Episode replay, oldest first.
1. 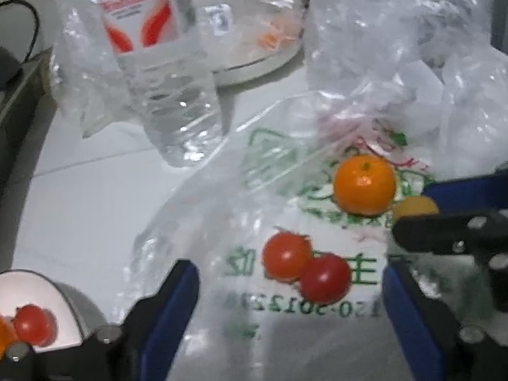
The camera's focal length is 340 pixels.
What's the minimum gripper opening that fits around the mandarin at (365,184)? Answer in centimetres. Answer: 4.0
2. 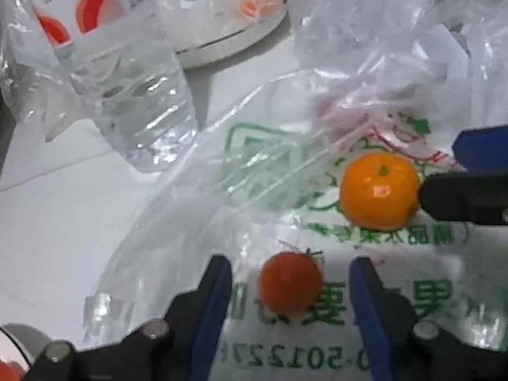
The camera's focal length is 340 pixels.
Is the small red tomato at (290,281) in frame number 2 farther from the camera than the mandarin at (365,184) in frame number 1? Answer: no
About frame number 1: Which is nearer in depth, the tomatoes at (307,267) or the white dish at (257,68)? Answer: tomatoes
